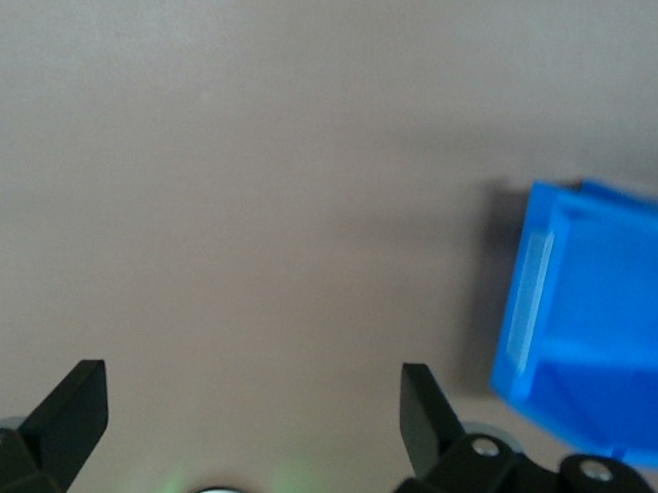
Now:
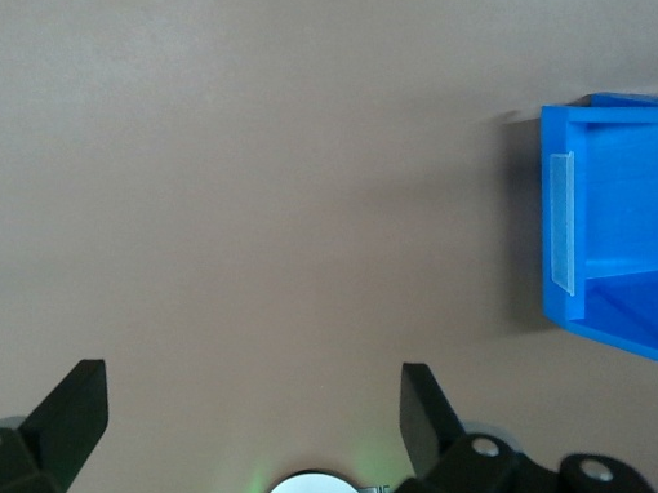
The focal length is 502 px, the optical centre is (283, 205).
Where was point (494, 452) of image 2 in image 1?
on the gripper
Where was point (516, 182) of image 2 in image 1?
[492, 249]
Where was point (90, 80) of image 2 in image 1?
[88, 50]
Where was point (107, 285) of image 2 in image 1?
[60, 261]
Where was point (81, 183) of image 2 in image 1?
[56, 153]
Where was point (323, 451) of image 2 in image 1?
[243, 471]
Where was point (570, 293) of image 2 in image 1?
[521, 369]
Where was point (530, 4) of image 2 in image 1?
[545, 78]
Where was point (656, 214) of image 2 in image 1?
[618, 309]
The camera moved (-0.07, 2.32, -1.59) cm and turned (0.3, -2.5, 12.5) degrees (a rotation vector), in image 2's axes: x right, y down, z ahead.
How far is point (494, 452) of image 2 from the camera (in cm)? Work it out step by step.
In image 1: it moves with the camera, so can't triangulate
Depth by eye ≈ 10.2 cm
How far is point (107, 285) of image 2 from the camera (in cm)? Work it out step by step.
In image 1: (60, 261)
Lens distortion: small
Without the rotation = (60, 261) rotated by (-0.3, 2.5, -12.5) degrees = (103, 306)
Parallax in y = 306 - 285 = 21 px
Pixels from centre = 306 - 205 = 101 px
Depth = (focal length · move down - pixels from centre · move ahead) / parallax = (502 · 2.32 - 101 · (-1.59)) / 21 = (1164.64 - (-160.59)) / 21 = 1325.23 / 21 = 63.1 cm
